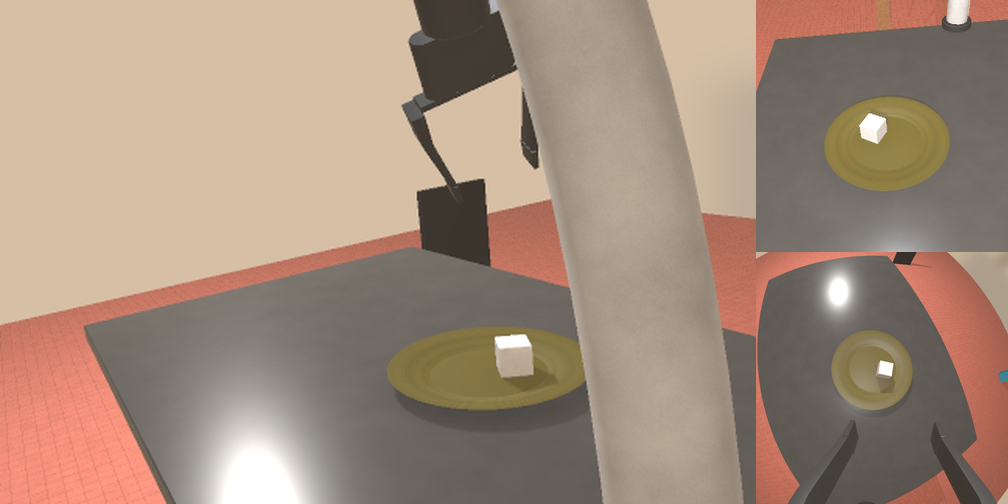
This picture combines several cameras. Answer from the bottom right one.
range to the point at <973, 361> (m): 1.731
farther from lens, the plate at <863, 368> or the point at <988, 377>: point at <988, 377>
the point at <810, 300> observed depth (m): 0.412
